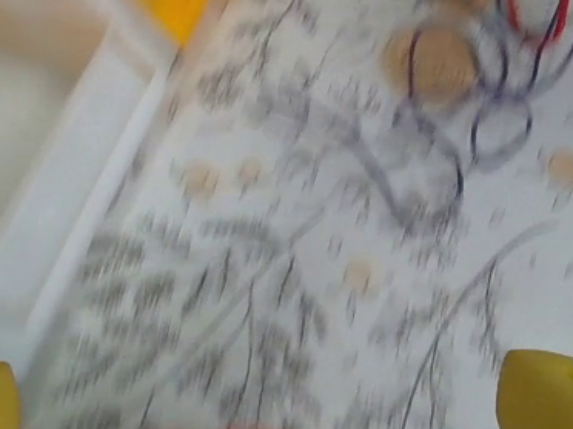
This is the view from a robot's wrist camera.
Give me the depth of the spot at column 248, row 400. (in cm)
20.0 cm
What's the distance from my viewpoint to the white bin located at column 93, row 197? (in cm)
18.3 cm
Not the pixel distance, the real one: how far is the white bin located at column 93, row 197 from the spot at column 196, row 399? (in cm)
7.4 cm
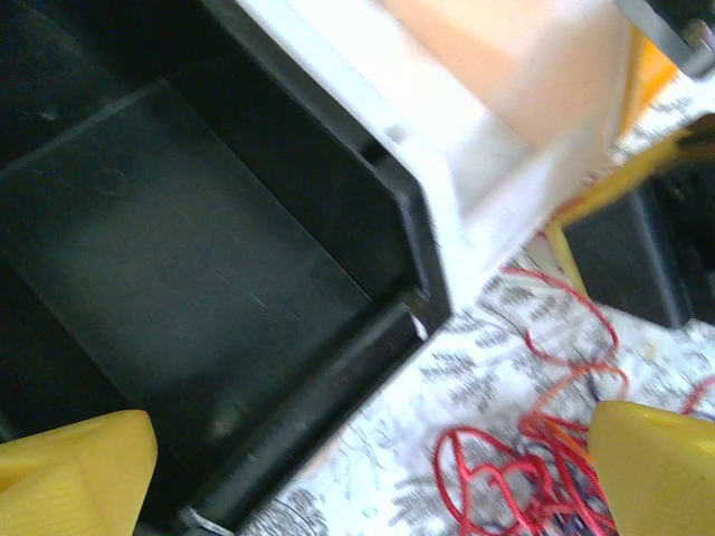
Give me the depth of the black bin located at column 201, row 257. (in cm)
18.3 cm
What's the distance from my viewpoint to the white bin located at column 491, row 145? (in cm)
22.6 cm
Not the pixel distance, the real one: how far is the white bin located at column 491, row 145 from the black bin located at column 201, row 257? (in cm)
15.4 cm
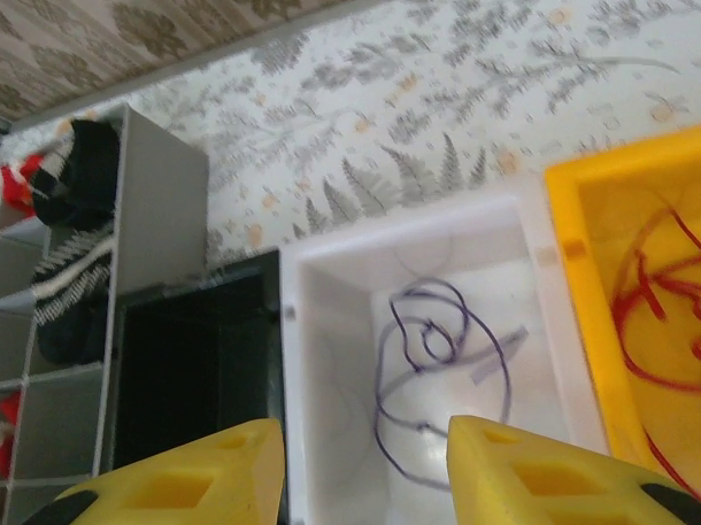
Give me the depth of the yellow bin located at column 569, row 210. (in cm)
15.8 cm
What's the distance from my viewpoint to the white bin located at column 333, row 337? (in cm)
22.4 cm
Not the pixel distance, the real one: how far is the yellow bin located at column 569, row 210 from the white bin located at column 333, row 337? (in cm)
12.2 cm
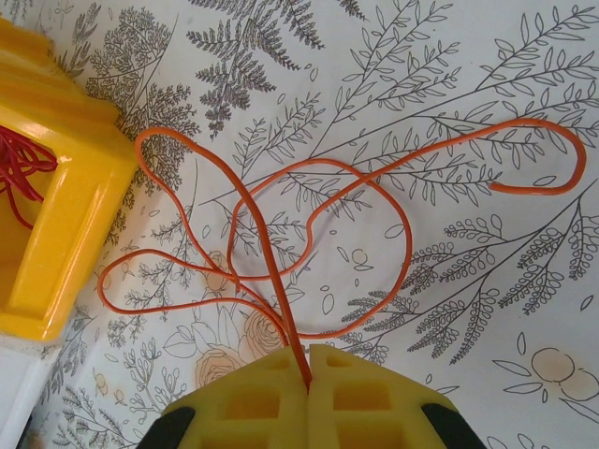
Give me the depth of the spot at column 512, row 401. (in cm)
11.3 cm
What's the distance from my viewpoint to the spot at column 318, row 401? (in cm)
6.5 cm
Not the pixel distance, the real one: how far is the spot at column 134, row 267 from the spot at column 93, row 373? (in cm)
8.8 cm
